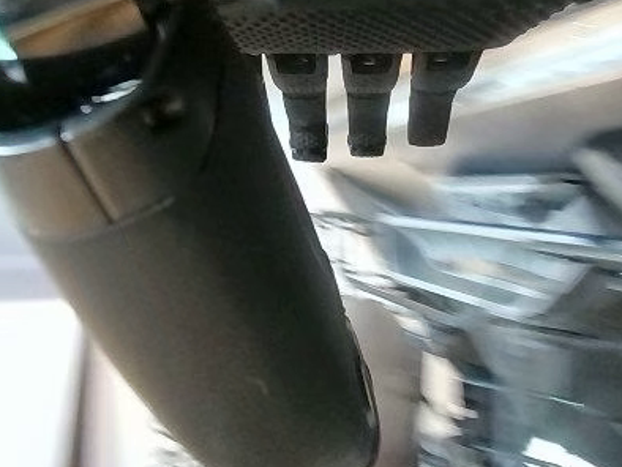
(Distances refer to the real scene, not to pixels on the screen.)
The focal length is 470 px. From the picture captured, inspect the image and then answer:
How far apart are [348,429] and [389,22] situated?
0.07 m

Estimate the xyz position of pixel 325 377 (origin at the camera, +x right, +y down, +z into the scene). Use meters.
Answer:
(0.003, 0.026, 0.084)

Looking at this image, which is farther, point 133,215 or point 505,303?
point 505,303

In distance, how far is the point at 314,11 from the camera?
0.06m

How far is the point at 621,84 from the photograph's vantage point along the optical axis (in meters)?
0.24

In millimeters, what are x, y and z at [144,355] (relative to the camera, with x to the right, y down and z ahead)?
(-24, 18, 70)

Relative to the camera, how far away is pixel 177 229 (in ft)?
0.19

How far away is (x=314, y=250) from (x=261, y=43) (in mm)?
33

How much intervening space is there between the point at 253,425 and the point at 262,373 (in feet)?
0.04

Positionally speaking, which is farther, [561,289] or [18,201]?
[561,289]

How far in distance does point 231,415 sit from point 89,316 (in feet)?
0.09

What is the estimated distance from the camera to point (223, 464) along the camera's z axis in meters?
0.09

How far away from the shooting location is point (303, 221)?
7.7 cm

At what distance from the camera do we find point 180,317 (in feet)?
0.22

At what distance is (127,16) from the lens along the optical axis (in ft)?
0.17

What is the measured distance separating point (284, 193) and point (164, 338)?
27 millimetres

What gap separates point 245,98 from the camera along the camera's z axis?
62 mm

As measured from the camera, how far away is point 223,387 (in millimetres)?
75

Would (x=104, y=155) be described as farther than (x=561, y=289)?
No

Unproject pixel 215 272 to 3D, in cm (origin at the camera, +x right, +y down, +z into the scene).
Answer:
(-1.3, 0.5, 6.4)

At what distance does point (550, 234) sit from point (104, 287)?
0.31m
